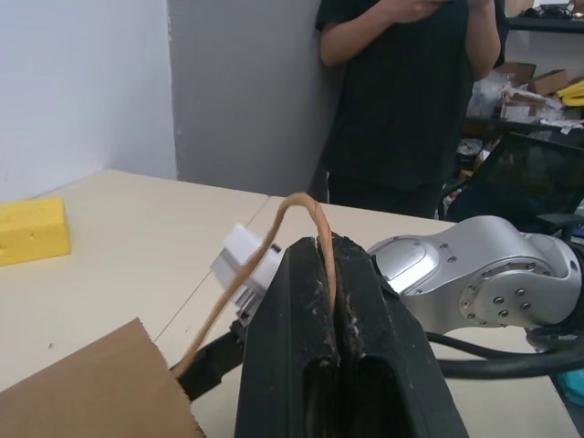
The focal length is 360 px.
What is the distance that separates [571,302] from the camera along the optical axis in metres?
0.207

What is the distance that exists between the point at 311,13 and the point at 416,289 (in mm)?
963

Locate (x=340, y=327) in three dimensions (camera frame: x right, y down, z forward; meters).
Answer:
(0.009, 0.019, 0.063)

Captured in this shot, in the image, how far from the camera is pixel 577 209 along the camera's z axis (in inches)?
43.55

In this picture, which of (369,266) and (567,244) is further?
(567,244)

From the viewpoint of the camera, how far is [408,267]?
21.5cm

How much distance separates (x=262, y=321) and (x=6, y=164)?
0.689m

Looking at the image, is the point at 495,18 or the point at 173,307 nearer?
the point at 173,307

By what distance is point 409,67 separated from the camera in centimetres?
87.9

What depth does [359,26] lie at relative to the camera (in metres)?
0.842

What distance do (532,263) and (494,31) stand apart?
2.759 feet

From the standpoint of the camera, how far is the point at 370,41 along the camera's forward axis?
86.0 cm

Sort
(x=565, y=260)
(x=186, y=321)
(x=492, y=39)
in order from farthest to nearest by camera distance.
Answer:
1. (x=492, y=39)
2. (x=186, y=321)
3. (x=565, y=260)

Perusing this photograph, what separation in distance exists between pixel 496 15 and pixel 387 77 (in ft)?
0.938

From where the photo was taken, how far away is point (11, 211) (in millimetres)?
482

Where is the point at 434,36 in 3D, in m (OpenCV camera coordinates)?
(0.342, -0.441, 0.849)

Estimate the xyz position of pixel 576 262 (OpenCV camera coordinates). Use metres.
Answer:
(0.168, 0.025, 0.210)

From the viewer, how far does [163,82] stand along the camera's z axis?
86.3 centimetres

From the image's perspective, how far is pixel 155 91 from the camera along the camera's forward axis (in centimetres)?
85.0

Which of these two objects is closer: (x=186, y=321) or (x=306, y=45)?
(x=186, y=321)

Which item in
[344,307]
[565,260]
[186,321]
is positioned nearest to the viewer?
[344,307]

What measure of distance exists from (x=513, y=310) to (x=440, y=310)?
0.146 feet

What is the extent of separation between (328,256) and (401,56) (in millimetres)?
933
